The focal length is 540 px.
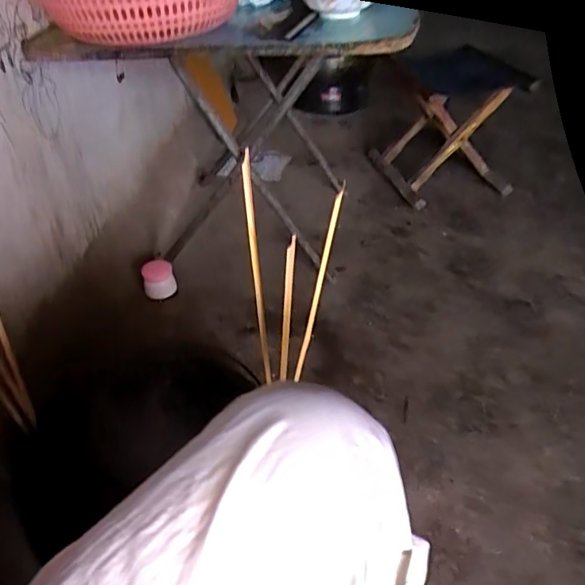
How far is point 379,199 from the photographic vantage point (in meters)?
1.346

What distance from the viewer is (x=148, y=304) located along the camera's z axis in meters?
1.067

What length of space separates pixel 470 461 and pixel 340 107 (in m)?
1.419

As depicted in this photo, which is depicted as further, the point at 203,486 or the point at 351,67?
the point at 351,67

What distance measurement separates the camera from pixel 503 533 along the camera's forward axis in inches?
27.08

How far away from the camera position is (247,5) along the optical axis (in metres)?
0.939

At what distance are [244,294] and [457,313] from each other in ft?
1.312

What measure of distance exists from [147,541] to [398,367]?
0.684 metres

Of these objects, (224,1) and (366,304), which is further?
(366,304)

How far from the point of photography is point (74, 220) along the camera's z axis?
0.917m

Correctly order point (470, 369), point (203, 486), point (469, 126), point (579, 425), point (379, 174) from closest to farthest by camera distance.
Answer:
point (203, 486), point (579, 425), point (470, 369), point (469, 126), point (379, 174)

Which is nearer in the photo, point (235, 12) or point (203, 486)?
point (203, 486)

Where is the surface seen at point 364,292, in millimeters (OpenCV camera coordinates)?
(141, -1, 1055)

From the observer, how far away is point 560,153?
1463 millimetres

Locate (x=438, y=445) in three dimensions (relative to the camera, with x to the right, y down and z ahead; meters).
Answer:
(0.215, 0.225, 0.793)

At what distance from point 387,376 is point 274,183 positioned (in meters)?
0.724

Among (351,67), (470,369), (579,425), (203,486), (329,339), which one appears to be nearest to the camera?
(203,486)

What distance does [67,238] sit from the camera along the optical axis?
0.929 meters

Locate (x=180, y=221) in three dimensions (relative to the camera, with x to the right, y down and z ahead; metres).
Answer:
(-0.283, -0.179, 1.354)

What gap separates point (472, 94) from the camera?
130.8 cm

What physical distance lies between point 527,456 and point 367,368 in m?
0.283

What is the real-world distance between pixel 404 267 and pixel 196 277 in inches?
17.49

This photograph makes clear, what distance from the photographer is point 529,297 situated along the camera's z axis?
105.1 centimetres
